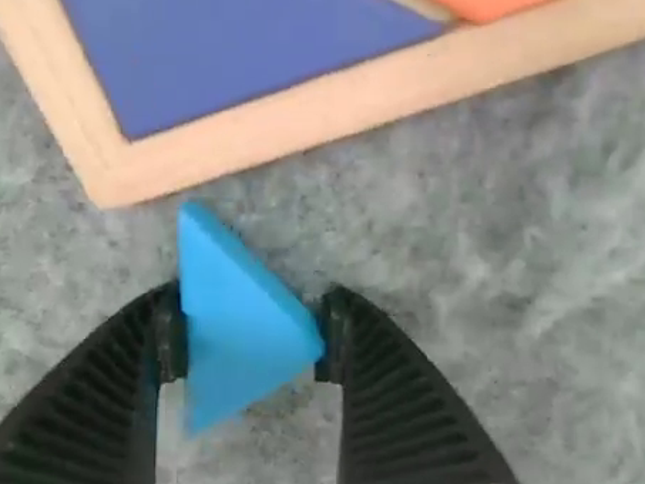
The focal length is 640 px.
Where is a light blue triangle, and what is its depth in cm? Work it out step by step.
Location: (241, 338)
Edges: (186, 318), (310, 310)
Apparent size = sqrt((310 - 186)^2 + (318 - 310)^2) = 124 px
Physical size: about 2.2 cm
Distance = focal length * physical size / apparent size = 640 * 2.2 / 124 = 11.4 cm
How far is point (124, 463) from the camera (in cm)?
8.4
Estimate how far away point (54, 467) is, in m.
0.081
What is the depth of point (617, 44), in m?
0.097
